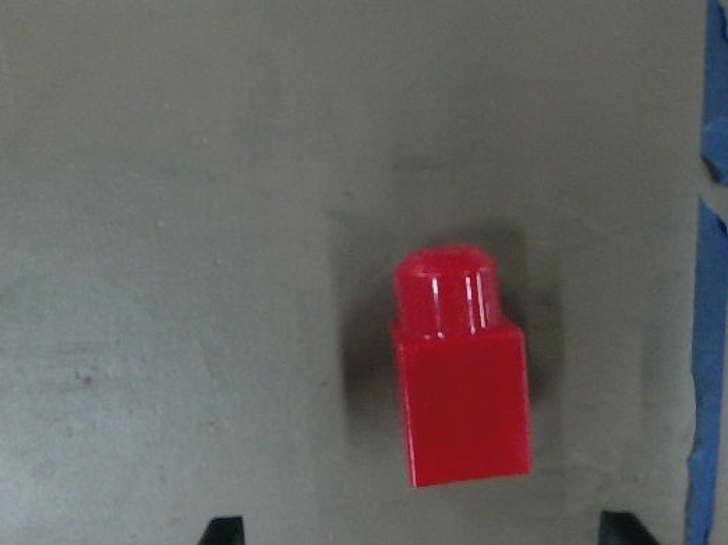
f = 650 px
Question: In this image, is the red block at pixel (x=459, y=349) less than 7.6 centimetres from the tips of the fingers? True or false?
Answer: true

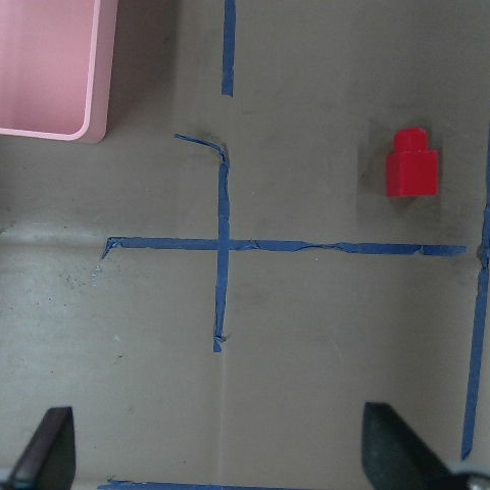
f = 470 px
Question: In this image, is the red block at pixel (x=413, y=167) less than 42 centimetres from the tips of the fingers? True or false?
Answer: true

